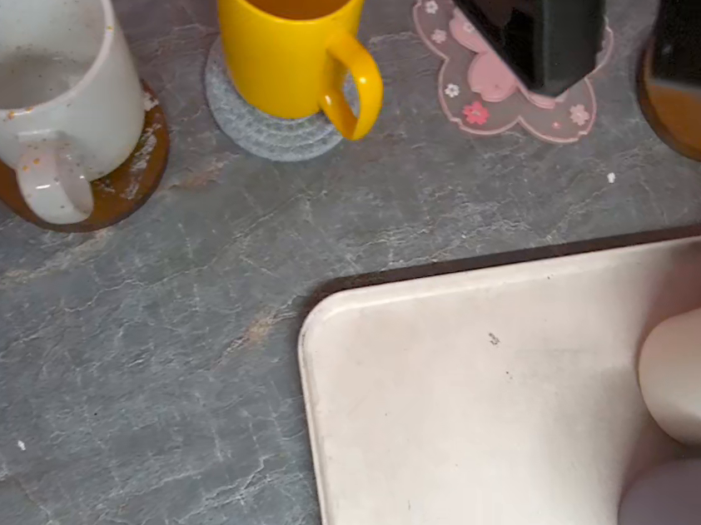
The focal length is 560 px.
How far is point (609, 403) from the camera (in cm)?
37.1
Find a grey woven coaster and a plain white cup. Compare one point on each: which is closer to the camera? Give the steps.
Grey woven coaster: at (277, 140), depth ≈ 37.1 cm
Plain white cup: at (11, 36), depth ≈ 31.3 cm
Depths: 31.3 < 37.1
Answer: plain white cup
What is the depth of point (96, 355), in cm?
33.1
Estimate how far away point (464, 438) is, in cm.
35.1
